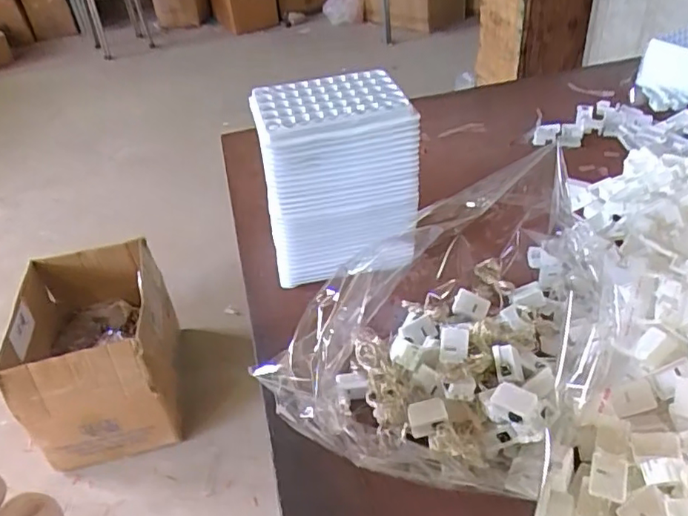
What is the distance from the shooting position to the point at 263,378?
0.456 m

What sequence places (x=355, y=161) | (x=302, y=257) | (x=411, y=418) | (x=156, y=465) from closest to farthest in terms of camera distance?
(x=411, y=418), (x=355, y=161), (x=302, y=257), (x=156, y=465)

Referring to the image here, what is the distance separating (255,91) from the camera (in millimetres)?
483

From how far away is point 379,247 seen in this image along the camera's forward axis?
0.531 m

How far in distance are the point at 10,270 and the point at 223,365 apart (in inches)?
31.31

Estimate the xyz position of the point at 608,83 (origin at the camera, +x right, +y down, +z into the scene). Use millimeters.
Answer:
(385, -254, 841)

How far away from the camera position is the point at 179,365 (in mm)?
1419

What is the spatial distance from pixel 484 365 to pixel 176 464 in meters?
1.027

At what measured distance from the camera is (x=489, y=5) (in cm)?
147.4

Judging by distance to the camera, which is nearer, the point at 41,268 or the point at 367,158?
the point at 367,158

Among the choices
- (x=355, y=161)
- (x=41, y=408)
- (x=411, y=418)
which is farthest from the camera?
(x=41, y=408)

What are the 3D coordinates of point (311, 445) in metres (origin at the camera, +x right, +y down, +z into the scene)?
(-0.023, 0.132, 0.402)

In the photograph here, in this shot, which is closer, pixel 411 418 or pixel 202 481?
pixel 411 418

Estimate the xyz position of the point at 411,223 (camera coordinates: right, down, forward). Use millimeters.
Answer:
(61, -32, 527)

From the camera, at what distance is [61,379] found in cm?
109.5

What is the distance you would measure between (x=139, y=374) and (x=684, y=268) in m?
0.959

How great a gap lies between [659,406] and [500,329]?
4.42 inches

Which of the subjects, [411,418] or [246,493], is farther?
[246,493]

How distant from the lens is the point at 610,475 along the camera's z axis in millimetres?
342

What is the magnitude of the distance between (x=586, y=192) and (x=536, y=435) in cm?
34.0

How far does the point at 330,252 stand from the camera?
1.722 ft

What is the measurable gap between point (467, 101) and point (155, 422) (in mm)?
880

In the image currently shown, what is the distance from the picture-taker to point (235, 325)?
1.521m
